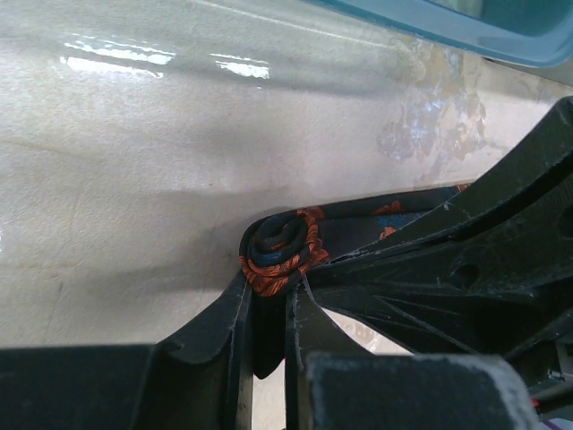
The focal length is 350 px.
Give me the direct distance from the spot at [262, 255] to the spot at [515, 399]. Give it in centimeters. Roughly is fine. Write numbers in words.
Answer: Ten centimetres
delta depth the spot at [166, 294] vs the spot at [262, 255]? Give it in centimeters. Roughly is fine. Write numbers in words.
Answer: Four centimetres
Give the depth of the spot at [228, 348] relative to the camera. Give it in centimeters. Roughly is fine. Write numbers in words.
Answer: Eight centimetres
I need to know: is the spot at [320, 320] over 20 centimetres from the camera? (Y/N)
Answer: N
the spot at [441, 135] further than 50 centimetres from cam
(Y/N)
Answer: N
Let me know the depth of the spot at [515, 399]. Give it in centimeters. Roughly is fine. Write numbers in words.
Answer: Three centimetres
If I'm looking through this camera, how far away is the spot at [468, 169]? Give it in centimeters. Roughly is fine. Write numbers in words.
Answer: Twenty-nine centimetres
